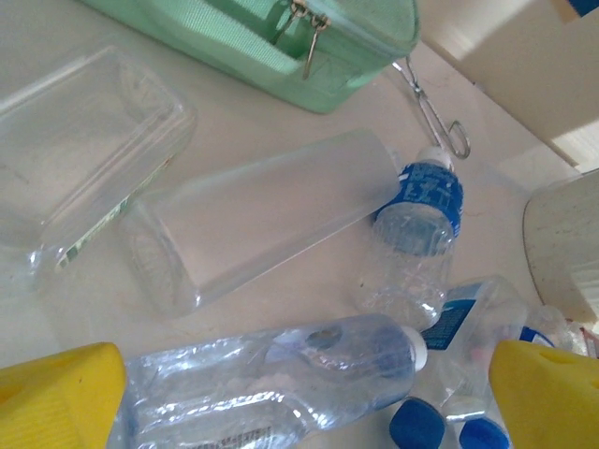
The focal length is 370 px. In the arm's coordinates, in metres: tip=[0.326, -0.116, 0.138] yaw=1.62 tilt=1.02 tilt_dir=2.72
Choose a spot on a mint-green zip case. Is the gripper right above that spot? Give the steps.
Mint-green zip case: pixel (231, 35)
Going straight down, the gripper lands at: (195, 370)
Error right in the image ≈ -0.003 m
Error up in the image ≈ 0.183 m
Image right, in the arm's axes = (cos(yaw), sin(yaw)) = (cos(1.62), sin(1.62)) = (-0.049, 0.999)
Image up, in the arm's axes = (-sin(yaw), cos(yaw)) = (-0.999, -0.049)
Move = error right × image right + error up × image up = -0.003 × (-0.049, 0.999) + 0.183 × (-0.999, -0.049) = (-0.183, -0.012) m
Target = tip + move = (0.326, -0.116) + (-0.183, -0.012) = (0.143, -0.128) m
Distance to move = √((-0.183)² + (-0.012)²) = 0.183 m
Lined up (within 0.02 m)? 0.183 ≥ 0.02, so no
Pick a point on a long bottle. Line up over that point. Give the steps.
Long bottle: pixel (263, 388)
Going straight down, the gripper lands at: (195, 370)
Error right in the image ≈ 0.029 m
Error up in the image ≈ -0.006 m
Image right, in the arm's axes = (cos(yaw), sin(yaw)) = (cos(1.62), sin(1.62)) = (-0.049, 0.999)
Image up, in the arm's axes = (-sin(yaw), cos(yaw)) = (-0.999, -0.049)
Move = error right × image right + error up × image up = 0.029 × (-0.049, 0.999) + (-0.006) × (-0.999, -0.049) = (0.005, 0.029) m
Target = tip + move = (0.326, -0.116) + (0.005, 0.029) = (0.331, -0.087) m
Distance to move = √(0.005² + 0.029²) = 0.029 m
Lined up to begin with (within 0.02 m)? 0.029 ≥ 0.02, so no
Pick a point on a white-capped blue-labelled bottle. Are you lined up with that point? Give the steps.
White-capped blue-labelled bottle: pixel (404, 276)
Going straight down, the gripper lands at: (195, 370)
Error right in the image ≈ 0.128 m
Error up in the image ≈ 0.058 m
Image right, in the arm's axes = (cos(yaw), sin(yaw)) = (cos(1.62), sin(1.62)) = (-0.049, 0.999)
Image up, in the arm's axes = (-sin(yaw), cos(yaw)) = (-0.999, -0.049)
Move = error right × image right + error up × image up = 0.128 × (-0.049, 0.999) + 0.058 × (-0.999, -0.049) = (-0.064, 0.125) m
Target = tip + move = (0.326, -0.116) + (-0.064, 0.125) = (0.262, 0.009) m
Distance to move = √((-0.064)² + 0.125²) = 0.140 m
Lined up (within 0.02 m)? 0.140 ≥ 0.02, so no
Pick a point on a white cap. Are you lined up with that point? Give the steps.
White cap: pixel (421, 353)
Going straight down, the gripper lands at: (195, 370)
Error right in the image ≈ 0.149 m
Error up in the image ≈ 0.013 m
Image right, in the arm's axes = (cos(yaw), sin(yaw)) = (cos(1.62), sin(1.62)) = (-0.049, 0.999)
Image up, in the arm's axes = (-sin(yaw), cos(yaw)) = (-0.999, -0.049)
Move = error right × image right + error up × image up = 0.149 × (-0.049, 0.999) + 0.013 × (-0.999, -0.049) = (-0.020, 0.148) m
Target = tip + move = (0.326, -0.116) + (-0.020, 0.148) = (0.306, 0.032) m
Distance to move = √((-0.020)² + 0.148²) = 0.149 m
Lined up (within 0.02 m)? 0.149 ≥ 0.02, so no
